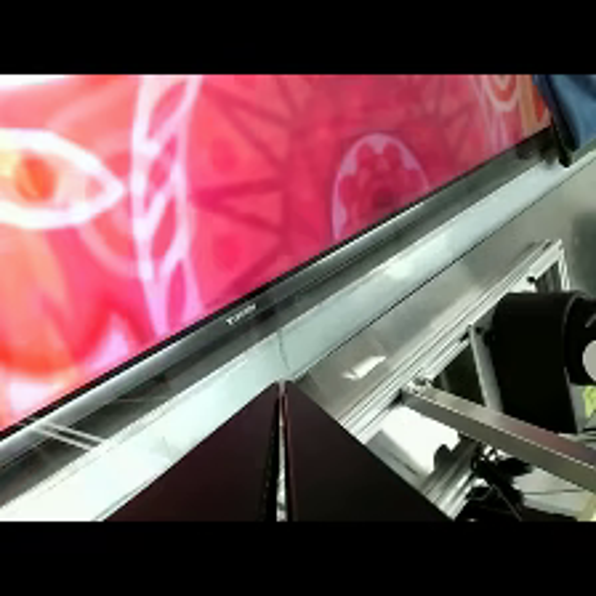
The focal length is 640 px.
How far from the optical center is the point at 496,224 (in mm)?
687

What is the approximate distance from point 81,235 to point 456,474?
0.434m

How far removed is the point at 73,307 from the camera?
345 millimetres

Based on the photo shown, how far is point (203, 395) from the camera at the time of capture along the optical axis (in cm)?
40.8

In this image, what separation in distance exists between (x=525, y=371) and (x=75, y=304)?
44.8 cm

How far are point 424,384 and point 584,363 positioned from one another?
0.498 feet

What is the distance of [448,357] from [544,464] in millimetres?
188

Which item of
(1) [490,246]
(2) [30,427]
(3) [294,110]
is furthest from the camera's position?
(1) [490,246]

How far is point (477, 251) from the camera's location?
65.7 centimetres

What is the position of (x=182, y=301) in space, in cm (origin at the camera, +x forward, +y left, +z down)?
(39.6, 5.9, -0.4)

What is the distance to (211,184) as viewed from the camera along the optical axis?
0.409 meters

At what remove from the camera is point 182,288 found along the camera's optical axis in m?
0.396

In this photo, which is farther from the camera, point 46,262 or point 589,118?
point 589,118

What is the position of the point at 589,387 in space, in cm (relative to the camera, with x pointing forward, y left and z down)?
(61.7, -30.0, 7.6)

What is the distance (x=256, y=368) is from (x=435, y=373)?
20.5cm

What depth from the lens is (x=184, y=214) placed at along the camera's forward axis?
395 mm

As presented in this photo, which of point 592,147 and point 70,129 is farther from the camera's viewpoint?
point 592,147

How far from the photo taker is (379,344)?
1.764ft

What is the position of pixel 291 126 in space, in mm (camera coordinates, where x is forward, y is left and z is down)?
(459, -9, -131)

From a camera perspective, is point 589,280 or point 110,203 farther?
point 589,280

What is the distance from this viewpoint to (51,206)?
1.098 ft

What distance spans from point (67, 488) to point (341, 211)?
0.286 meters

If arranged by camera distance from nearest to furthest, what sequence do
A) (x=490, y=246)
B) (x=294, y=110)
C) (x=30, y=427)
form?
(x=30, y=427)
(x=294, y=110)
(x=490, y=246)
